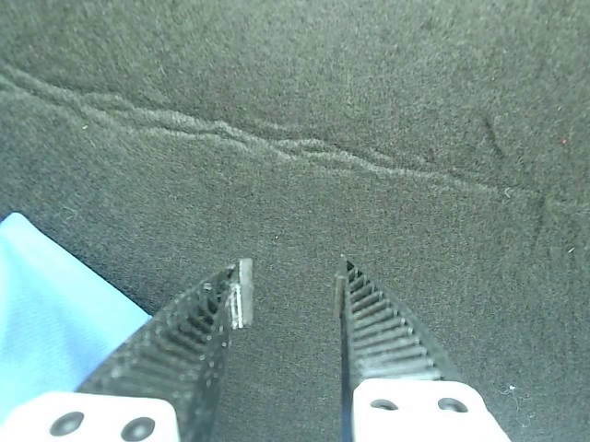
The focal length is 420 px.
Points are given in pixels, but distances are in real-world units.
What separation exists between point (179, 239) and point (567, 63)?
0.640 feet

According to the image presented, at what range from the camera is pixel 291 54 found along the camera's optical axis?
0.19m

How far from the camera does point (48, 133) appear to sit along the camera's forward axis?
0.628 feet

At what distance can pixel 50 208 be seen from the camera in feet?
0.66

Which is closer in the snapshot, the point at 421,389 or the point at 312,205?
the point at 421,389

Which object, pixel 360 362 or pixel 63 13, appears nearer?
pixel 360 362

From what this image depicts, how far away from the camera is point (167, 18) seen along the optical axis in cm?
18.1

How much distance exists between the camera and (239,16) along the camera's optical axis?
182mm

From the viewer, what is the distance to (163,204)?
19.7 centimetres

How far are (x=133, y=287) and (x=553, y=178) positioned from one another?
0.21m

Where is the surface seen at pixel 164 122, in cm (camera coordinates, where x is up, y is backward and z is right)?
(4.1, -18.9, -5.4)

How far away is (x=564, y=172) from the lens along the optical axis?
201mm

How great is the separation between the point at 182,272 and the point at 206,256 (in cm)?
1.5

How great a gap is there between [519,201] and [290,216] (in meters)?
0.11

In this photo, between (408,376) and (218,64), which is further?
(218,64)

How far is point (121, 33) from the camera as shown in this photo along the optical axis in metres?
0.18

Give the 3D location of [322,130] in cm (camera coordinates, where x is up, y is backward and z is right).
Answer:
(3.9, -19.5, 1.8)

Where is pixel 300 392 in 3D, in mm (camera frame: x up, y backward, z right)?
(-97, -229, 9)

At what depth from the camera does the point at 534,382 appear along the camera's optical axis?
0.23 metres

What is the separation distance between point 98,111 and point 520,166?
0.647ft

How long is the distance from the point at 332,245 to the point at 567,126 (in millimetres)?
122
